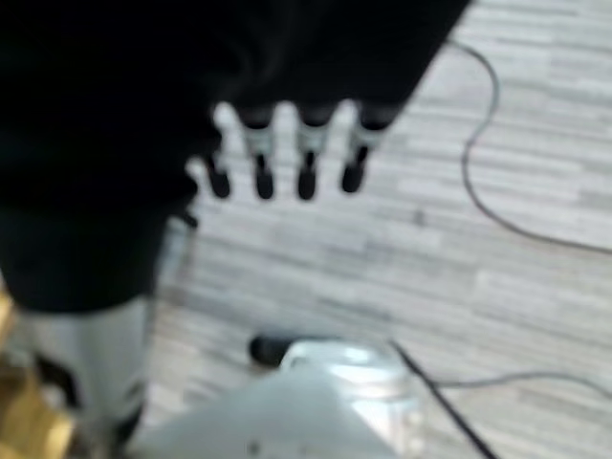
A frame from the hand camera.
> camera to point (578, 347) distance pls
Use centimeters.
Close to 49.6 cm.
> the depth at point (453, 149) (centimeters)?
64.2 cm or so.
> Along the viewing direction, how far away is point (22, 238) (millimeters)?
Approximately 60 mm.
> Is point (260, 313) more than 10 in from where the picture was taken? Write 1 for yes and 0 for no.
1
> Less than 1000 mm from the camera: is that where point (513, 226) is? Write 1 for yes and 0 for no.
1
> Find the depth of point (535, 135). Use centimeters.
Roughly 61.9 cm from the viewpoint.
